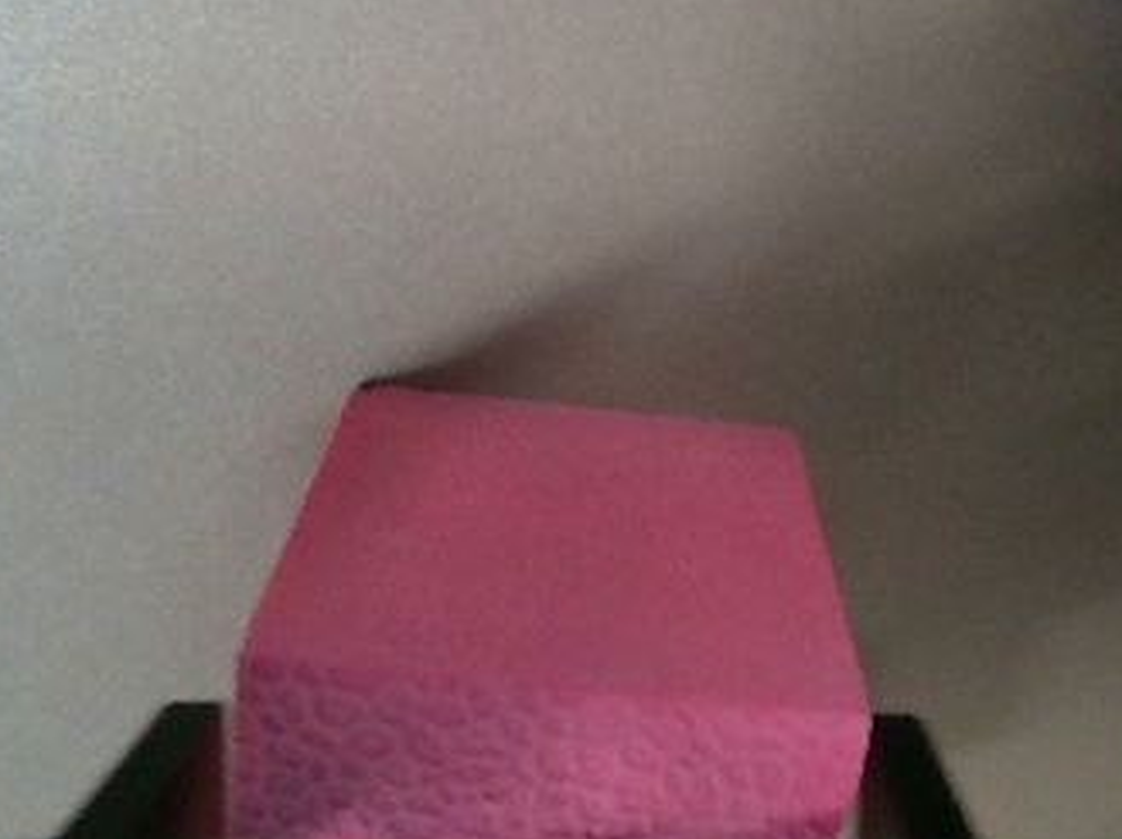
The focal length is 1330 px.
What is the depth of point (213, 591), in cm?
18.5
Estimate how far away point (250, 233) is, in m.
0.167
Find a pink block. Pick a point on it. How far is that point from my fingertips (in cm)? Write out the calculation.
Where the fingertips would meet: at (541, 800), depth ≈ 16.4 cm
Pink block: at (557, 714), depth ≈ 12.1 cm
Ahead = object depth - fingertip depth = 12.1 - 16.4 = -4.3 cm
Right of the fingertips ≈ 0.4 cm
Down from the fingertips ≈ -2.5 cm
Straight-line distance = √(ahead² + right² + down²) = √((-4.3)² + 0.4² + (-2.5)²) = 5.0 cm
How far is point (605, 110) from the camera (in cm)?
16.2
